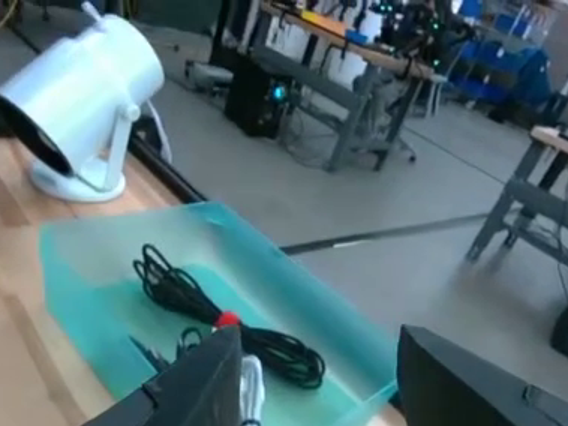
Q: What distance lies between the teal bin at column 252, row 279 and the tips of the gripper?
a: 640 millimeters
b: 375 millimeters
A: b
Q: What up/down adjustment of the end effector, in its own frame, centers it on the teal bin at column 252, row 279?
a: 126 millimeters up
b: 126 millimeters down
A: b
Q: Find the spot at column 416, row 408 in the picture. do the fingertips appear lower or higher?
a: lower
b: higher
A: b
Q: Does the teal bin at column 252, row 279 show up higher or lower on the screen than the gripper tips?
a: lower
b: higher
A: b
